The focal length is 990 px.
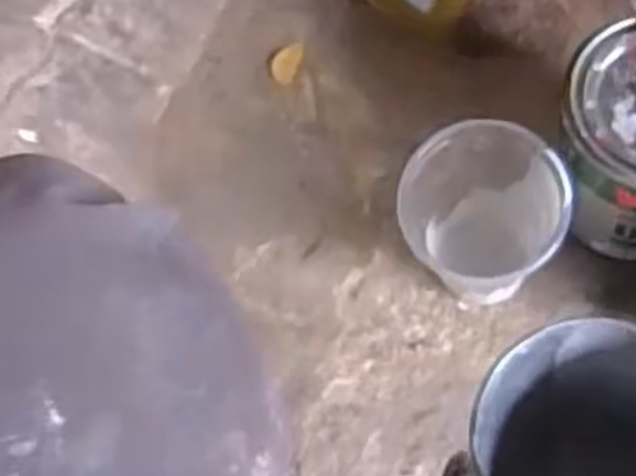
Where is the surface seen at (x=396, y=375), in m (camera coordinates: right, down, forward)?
(0.048, 0.083, 0.598)

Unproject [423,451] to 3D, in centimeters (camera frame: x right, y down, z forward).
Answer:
(6.2, 12.4, 58.0)

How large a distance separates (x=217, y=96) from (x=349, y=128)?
9.4 centimetres

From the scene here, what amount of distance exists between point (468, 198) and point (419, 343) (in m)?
0.094

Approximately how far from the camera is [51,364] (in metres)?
0.200

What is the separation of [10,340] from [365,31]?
511 millimetres

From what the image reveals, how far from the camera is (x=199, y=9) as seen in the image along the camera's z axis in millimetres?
695

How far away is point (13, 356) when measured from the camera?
0.198m

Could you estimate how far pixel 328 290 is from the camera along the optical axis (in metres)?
0.618

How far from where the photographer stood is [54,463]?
19.2 cm

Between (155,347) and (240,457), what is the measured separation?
31 mm

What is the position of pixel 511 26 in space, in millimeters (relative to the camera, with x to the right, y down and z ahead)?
(131, -144, 656)

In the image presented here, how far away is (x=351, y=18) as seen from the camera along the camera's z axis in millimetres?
681

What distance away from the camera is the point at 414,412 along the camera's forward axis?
58.9cm

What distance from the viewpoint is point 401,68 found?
2.175 ft

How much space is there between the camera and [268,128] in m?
0.667
